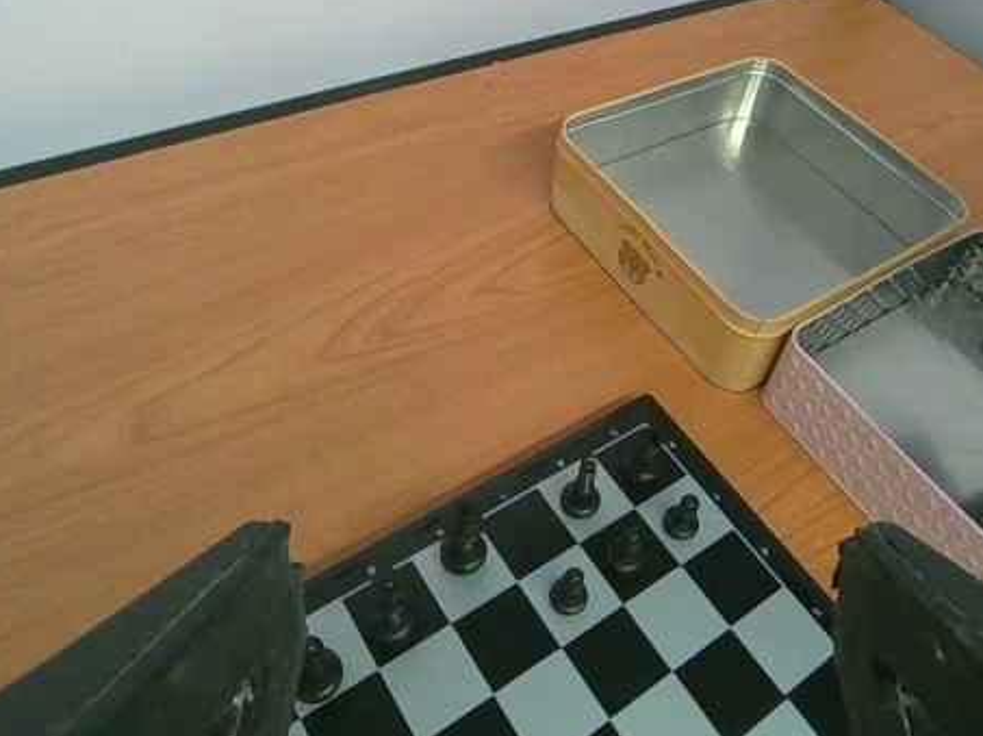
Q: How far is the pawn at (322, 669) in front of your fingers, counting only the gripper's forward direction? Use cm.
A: 14.6 cm ahead.
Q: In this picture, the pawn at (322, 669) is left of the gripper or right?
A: Left for the pawn at (322, 669).
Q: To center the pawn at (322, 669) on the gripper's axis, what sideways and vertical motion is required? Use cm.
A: It's 9.0 cm left and 19.0 cm down in the gripper's frame.
